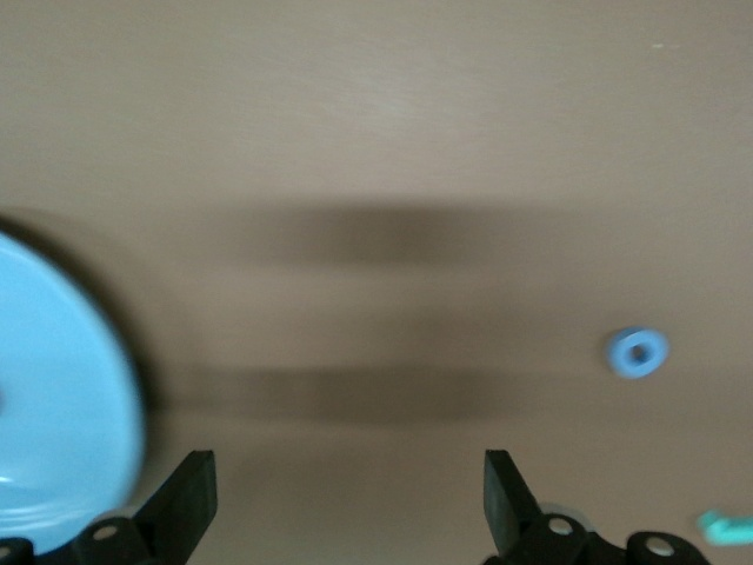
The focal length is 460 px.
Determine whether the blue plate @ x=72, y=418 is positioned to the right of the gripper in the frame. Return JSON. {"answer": false}
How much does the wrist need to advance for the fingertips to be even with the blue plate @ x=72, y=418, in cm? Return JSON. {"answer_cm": 7.5}
